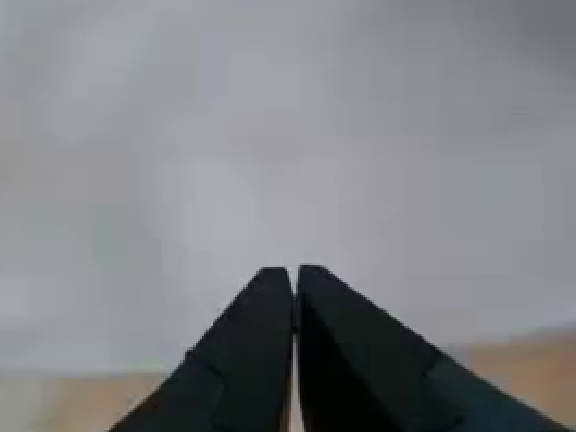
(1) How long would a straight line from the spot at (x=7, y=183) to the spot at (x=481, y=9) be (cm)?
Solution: It comes to 12.3 cm.
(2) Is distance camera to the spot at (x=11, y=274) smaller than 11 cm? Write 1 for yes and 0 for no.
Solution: 0
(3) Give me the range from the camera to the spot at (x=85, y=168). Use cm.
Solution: Estimated at 17.1 cm.
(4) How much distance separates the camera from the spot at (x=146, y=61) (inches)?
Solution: Around 6.7 in.
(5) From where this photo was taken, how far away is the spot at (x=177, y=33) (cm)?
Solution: Close to 17.0 cm.
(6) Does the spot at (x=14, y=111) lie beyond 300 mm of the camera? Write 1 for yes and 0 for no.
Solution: 0
